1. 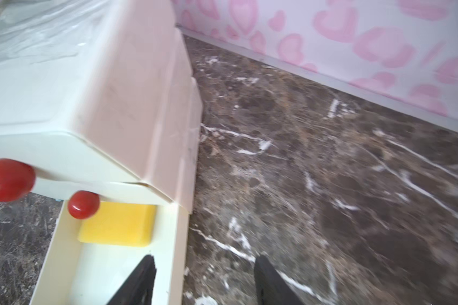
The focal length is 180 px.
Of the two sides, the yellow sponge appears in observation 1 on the left.
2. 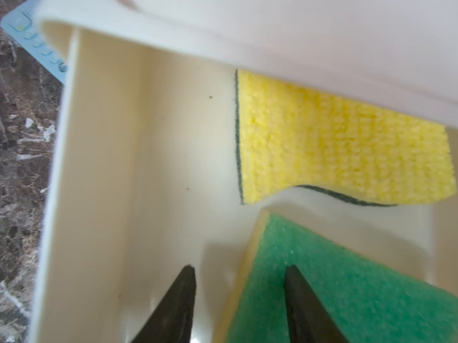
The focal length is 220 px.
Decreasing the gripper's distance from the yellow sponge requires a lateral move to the right.
